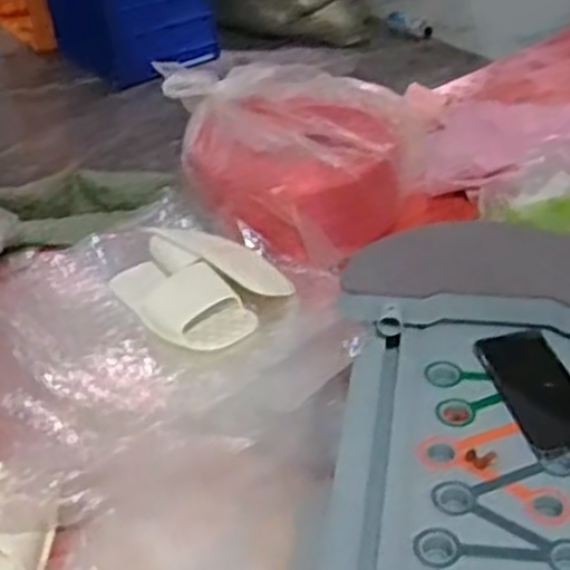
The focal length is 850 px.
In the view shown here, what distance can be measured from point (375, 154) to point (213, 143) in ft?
0.753

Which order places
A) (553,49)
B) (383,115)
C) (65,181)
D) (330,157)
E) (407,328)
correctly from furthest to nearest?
(553,49) > (65,181) > (383,115) > (330,157) > (407,328)

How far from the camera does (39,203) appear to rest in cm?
163.1

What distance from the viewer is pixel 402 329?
0.933 m

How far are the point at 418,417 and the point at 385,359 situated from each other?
92 mm

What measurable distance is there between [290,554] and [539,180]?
0.698 metres

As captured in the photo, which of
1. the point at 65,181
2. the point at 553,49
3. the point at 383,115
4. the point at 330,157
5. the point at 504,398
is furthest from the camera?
the point at 553,49

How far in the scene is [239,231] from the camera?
1202 mm

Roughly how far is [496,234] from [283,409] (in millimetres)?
393

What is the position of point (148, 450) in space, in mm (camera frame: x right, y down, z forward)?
(-118, 145, 751)

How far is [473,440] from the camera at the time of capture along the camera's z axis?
0.805 meters

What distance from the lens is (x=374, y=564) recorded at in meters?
0.694

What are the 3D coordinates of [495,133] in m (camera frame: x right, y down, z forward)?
(0.358, -0.257, 1.418)

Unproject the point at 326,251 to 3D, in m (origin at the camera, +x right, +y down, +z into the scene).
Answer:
(0.059, -0.047, 1.186)

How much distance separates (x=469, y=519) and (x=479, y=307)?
279 millimetres

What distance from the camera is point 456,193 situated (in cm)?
132.0

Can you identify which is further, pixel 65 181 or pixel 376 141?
pixel 65 181

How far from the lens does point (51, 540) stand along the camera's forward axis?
797mm

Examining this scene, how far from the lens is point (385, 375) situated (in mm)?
893

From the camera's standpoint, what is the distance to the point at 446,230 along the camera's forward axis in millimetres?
1072

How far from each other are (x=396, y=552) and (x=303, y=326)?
1.221 feet

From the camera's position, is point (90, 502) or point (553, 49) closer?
point (90, 502)

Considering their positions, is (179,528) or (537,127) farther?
(537,127)
